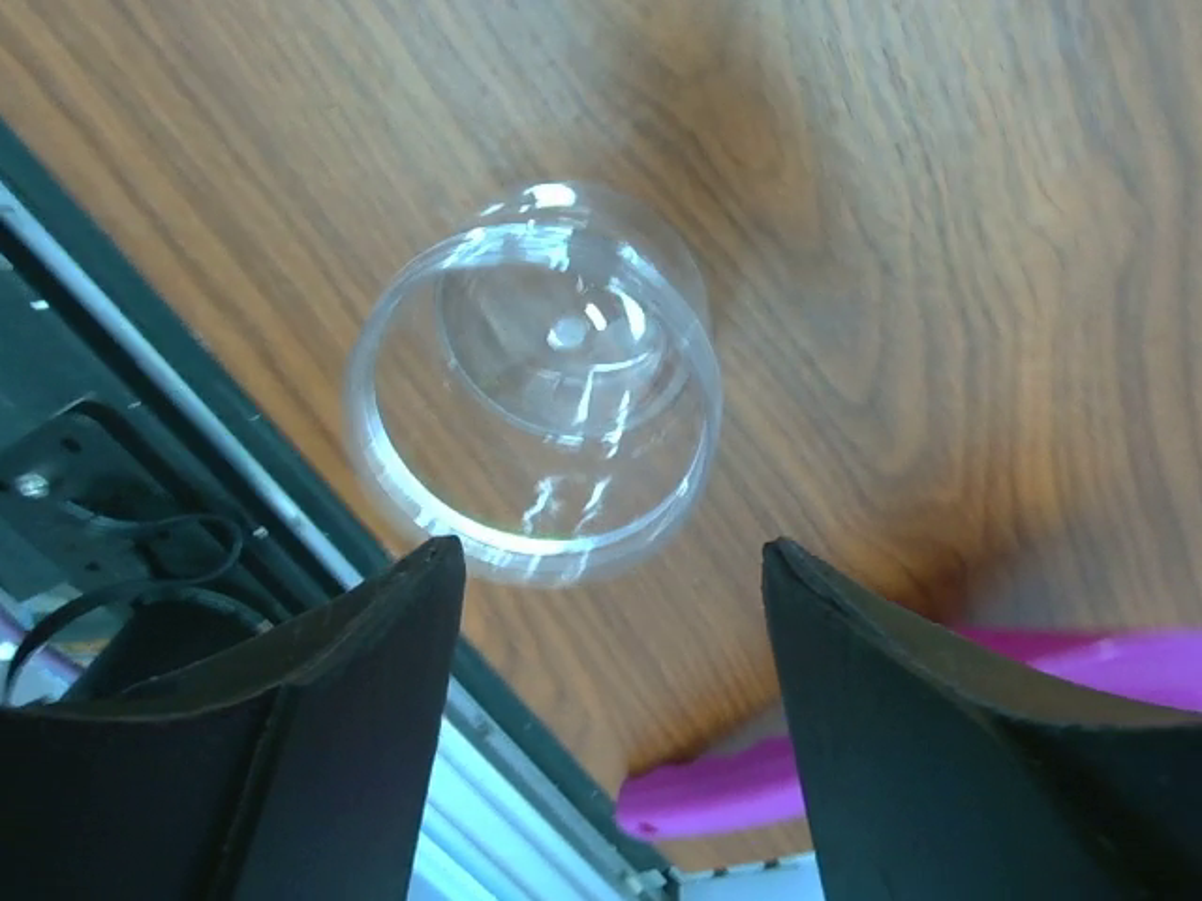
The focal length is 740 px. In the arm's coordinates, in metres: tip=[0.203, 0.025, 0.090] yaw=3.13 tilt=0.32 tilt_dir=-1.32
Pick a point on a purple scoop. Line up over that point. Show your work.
Purple scoop: pixel (744, 787)
Spot straight below the gripper: (635, 372)
Gap right in the image ≈ 0.044 m
Gap up in the image ≈ -0.158 m
Image right, in the arm's axes = (cos(yaw), sin(yaw)) = (cos(3.13), sin(3.13)) = (-1.000, 0.012)
Image up, in the arm's axes = (-sin(yaw), cos(yaw)) = (-0.012, -1.000)
Move = gap right × image right + gap up × image up = 0.044 × (-1.000, 0.012) + (-0.158) × (-0.012, -1.000) = (-0.042, 0.159) m
Target = tip + move = (0.203, 0.025) + (-0.042, 0.159) = (0.161, 0.184) m
Length of the move = √((-0.042)² + 0.159²) = 0.164 m
Lined up to begin with (within 0.02 m)? 0.164 ≥ 0.02, so no
